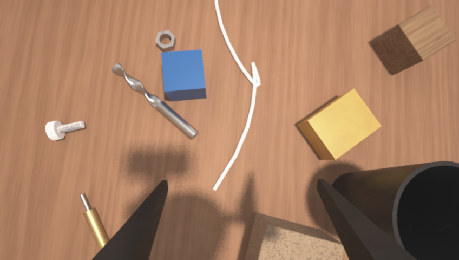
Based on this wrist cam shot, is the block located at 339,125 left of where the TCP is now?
No
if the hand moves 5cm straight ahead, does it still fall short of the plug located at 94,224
Yes
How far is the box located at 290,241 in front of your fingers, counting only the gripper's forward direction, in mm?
Projected onto the approach axis, the distance from the fingertips to the box located at 290,241 comes to 35mm.
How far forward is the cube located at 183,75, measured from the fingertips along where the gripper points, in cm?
Looking down the gripper's axis, the fingertips are behind the cube located at 183,75 by 12.2cm.
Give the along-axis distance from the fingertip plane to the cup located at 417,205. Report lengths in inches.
Looking down the gripper's axis, the fingertips are behind the cup located at 417,205 by 2.2in.
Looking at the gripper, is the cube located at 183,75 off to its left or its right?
Measured against the claw, the cube located at 183,75 lies left.
